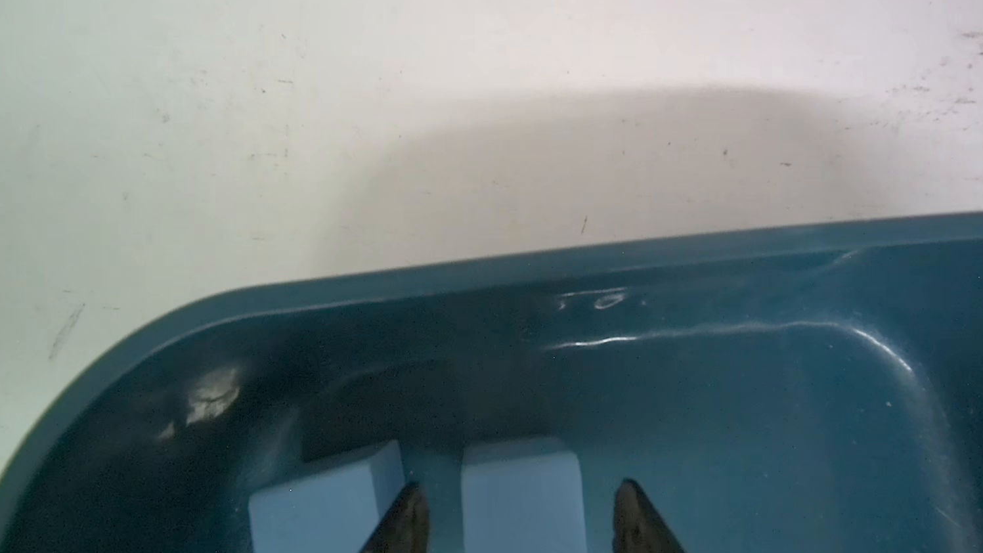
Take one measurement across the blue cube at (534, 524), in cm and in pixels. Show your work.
True span ≈ 3.0 cm
Endpoints: (463, 530), (585, 521)
Span in pixels = sqrt((585 - 463)^2 + (530 - 521)^2) = 122 px
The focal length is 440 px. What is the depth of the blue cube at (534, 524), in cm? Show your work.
Depth = focal length * true span / span in pixels = 440 * 3.0 / 122 = 10.8 cm
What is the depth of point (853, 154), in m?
0.16
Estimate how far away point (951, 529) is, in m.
0.14
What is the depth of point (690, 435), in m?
0.14
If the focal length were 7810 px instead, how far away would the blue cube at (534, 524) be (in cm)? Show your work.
Depth = focal length * true span / span in pixels = 7810 * 3.0 / 122 = 192.0 cm
